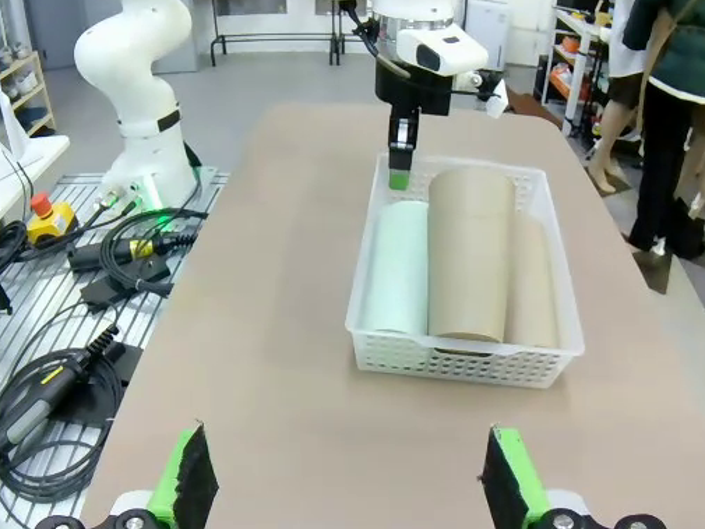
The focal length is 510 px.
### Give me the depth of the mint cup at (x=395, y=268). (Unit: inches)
The depth is 18.6 in.

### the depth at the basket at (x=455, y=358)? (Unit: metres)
The basket at (x=455, y=358) sits about 0.444 m away.

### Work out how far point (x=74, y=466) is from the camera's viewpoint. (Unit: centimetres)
Somewhere near 51.8 cm.

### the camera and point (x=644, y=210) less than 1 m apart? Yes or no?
No.

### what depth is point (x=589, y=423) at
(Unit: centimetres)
About 43.3 cm.

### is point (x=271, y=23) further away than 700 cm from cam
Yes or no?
No.

